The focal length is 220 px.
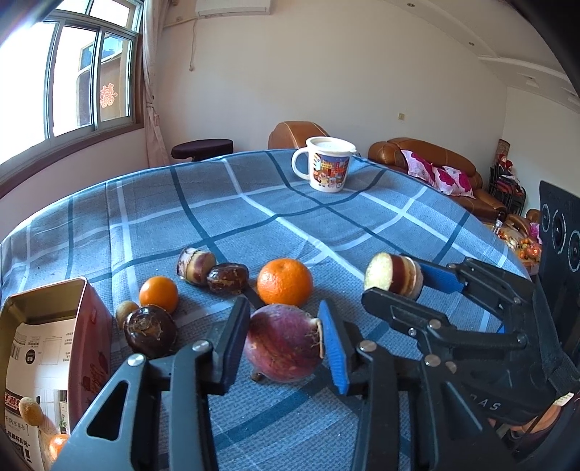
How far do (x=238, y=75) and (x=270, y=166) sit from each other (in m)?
2.176

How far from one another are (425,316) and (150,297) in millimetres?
194

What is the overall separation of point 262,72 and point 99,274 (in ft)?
8.122

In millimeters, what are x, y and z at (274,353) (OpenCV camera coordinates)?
(-4, 55, 106)

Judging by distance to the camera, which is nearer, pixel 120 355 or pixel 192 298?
pixel 120 355

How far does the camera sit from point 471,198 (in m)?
1.990

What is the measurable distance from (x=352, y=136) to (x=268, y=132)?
991 millimetres

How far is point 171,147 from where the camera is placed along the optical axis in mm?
2116

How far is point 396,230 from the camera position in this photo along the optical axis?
0.328 m

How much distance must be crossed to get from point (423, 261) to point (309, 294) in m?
0.099

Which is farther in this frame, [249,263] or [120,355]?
[249,263]

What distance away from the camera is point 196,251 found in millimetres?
201

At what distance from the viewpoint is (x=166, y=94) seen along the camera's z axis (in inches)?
68.75

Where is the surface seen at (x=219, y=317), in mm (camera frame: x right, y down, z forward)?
(-55, 60, 178)

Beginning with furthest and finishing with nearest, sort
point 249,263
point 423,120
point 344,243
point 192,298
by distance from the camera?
point 423,120 > point 344,243 > point 249,263 > point 192,298

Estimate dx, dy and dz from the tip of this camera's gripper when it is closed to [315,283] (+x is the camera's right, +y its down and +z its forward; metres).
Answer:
(0.033, 0.001, 0.090)

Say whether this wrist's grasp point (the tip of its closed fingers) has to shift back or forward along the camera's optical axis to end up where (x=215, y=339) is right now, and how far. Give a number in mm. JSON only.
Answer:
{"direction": "back", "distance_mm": 47}

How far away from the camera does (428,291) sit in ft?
0.709

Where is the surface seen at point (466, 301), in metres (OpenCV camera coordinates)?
(0.228, 0.067, 0.201)

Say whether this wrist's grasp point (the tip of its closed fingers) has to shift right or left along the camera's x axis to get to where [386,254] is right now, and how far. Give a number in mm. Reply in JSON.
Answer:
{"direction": "right", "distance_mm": 67}

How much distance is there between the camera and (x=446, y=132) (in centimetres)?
228.3

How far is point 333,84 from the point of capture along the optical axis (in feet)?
6.337

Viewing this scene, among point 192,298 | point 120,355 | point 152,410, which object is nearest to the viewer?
point 152,410

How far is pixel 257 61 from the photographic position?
1711 millimetres

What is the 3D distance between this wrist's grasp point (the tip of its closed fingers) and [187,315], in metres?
0.099

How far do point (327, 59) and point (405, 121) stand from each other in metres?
1.254

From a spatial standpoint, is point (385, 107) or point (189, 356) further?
point (385, 107)
